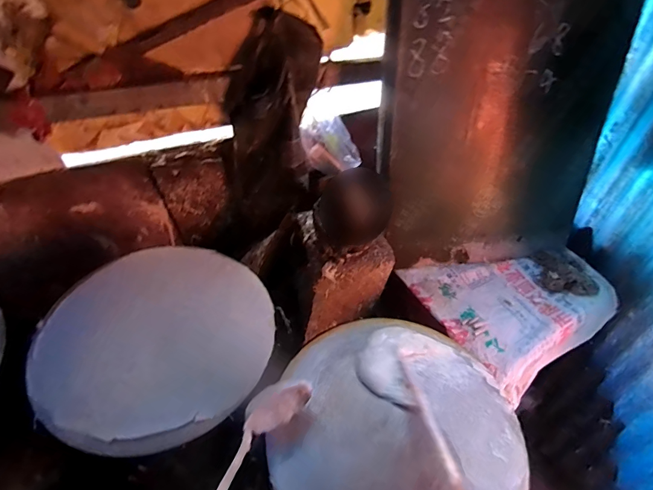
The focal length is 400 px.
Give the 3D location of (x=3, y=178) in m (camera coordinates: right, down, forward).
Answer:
(-0.666, -0.136, 0.831)

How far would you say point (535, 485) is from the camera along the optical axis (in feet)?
4.279

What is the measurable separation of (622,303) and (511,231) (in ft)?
1.087

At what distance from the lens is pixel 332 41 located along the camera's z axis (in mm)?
859

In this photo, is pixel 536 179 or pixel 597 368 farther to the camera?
pixel 597 368

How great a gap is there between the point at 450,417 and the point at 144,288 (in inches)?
21.80

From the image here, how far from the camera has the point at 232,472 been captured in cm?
49.4

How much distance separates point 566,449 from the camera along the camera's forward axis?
1260 mm

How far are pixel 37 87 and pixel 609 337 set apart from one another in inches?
54.99

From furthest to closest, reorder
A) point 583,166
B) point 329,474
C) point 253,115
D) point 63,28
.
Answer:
point 583,166, point 253,115, point 63,28, point 329,474

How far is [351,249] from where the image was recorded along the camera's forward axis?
83.7 cm

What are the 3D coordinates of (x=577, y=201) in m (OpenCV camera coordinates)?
(0.640, -0.110, 1.004)

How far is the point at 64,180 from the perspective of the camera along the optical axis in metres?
0.845

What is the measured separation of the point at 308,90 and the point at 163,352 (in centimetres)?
59.3

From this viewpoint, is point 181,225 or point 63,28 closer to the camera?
point 63,28

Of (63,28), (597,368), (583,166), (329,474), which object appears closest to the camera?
(329,474)

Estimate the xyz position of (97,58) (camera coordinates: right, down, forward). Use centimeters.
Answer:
(-40.3, -32.7, 70.9)

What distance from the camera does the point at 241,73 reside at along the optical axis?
2.564ft

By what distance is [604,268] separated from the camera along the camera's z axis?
1.020 metres

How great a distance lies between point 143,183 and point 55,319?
0.372 metres

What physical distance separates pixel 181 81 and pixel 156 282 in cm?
38.8

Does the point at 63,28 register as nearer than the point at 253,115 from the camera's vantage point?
Yes

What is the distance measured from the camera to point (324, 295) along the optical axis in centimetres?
91.1
